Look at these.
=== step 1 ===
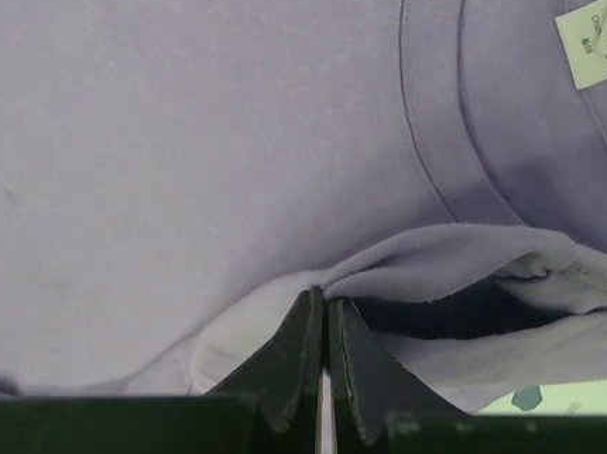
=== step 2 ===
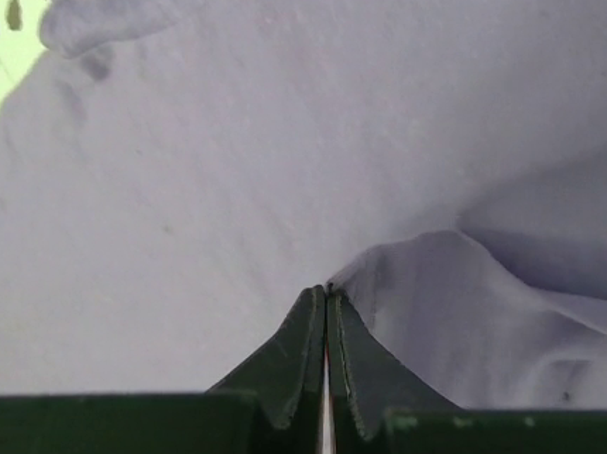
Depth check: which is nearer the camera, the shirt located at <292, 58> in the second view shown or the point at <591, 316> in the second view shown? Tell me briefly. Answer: Going with the point at <591, 316> in the second view shown.
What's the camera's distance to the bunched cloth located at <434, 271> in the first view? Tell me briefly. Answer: Depth: 6.1 inches.
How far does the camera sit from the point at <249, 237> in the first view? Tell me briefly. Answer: It's about 10.4 inches away.
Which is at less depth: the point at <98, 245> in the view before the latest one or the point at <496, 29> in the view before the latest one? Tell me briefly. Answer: The closer one is the point at <496, 29> in the view before the latest one.
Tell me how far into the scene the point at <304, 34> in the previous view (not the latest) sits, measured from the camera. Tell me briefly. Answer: About 8.4 inches.
